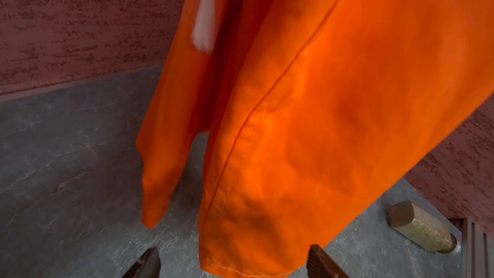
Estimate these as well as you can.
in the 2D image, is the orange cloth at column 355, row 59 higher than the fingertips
Yes.
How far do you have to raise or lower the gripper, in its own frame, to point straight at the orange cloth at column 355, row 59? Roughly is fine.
Up by 8 centimetres.
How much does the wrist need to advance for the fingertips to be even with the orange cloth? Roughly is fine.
4 centimetres.
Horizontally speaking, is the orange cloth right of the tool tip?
Yes.
